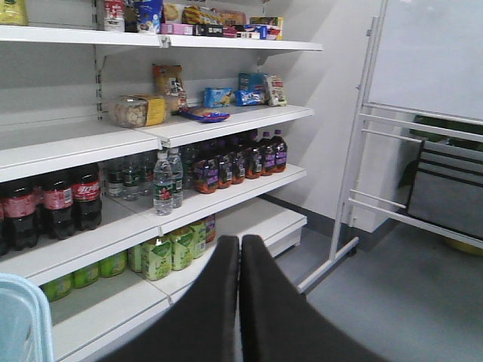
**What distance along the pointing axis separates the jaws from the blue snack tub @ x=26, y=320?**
Roughly 0.175 metres.

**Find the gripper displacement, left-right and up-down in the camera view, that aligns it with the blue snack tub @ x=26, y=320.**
0.196 metres left, then 0.185 metres down.

